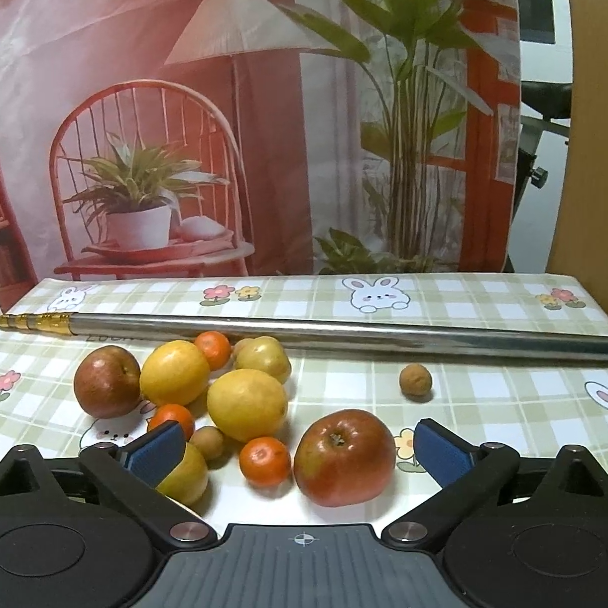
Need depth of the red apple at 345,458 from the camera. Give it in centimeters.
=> Approximately 20.8 cm.
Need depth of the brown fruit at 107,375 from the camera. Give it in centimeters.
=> Approximately 28.4 cm.
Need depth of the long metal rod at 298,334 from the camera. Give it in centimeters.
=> Approximately 35.7 cm.
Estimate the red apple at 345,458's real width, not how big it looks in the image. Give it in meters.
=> Approximately 0.065 m.
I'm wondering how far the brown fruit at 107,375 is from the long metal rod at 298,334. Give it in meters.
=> Approximately 0.179 m.
